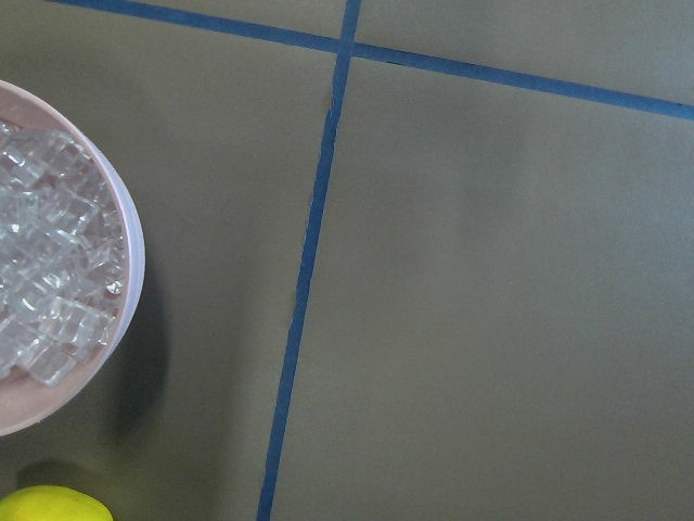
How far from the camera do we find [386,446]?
0.380 m

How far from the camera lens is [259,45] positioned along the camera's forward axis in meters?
0.361

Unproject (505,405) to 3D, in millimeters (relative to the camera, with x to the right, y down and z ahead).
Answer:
(119, 111, 380)

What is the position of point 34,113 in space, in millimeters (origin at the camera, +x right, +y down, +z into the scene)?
(-181, -84, 289)

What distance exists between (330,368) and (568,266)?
0.636 ft

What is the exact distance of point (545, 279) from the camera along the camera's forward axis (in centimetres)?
37.5

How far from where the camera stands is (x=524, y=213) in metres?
0.371

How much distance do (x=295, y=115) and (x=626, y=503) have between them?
38.8 centimetres

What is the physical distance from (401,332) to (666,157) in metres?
0.235

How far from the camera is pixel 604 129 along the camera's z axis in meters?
0.369

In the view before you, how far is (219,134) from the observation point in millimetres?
364

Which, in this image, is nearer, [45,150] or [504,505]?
[45,150]

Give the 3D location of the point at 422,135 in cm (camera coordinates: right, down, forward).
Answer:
(5.4, -9.0, 36.6)

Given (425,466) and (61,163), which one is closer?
(61,163)

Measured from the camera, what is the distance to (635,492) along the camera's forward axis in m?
0.386

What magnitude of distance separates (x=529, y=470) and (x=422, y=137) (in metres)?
0.265

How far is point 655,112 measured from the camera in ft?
1.210

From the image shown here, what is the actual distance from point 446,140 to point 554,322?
0.521 feet

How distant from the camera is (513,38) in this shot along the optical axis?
1.193 ft

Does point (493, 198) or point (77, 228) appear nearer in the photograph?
point (77, 228)

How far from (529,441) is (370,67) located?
0.303 m
